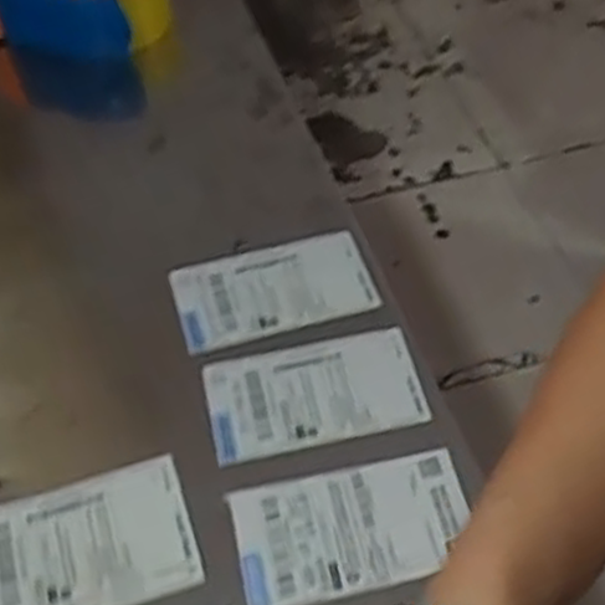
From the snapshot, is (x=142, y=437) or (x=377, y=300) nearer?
(x=377, y=300)

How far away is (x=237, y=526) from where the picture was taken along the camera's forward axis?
1.799ft

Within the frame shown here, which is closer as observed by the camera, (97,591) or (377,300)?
(97,591)

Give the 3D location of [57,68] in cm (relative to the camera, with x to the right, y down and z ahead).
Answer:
(-21.9, -20.9, 90.7)

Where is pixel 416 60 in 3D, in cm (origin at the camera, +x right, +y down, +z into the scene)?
(24.4, -51.5, 209.8)

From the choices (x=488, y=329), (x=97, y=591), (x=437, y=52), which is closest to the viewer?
(x=97, y=591)

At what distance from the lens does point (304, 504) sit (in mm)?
552

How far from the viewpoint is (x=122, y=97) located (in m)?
0.913

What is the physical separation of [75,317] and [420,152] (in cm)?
113.5

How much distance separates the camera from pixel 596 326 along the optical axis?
38.1 cm

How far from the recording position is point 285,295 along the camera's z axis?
65.7cm

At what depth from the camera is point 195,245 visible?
934 millimetres

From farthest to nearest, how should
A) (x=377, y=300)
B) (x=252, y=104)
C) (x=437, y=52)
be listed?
(x=437, y=52)
(x=252, y=104)
(x=377, y=300)

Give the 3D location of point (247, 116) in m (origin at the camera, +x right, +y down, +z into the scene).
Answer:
(-0.043, -0.149, 0.795)

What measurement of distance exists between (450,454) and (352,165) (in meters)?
1.396

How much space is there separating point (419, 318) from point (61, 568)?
4.062 ft

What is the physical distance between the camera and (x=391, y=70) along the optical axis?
209.7 cm

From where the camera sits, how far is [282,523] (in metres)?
0.548

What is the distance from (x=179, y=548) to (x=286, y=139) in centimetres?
41.1

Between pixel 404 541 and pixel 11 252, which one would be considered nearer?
pixel 404 541

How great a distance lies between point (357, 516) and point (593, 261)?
137.5 centimetres

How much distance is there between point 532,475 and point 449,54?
189.3 cm

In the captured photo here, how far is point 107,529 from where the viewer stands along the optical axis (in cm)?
55.1
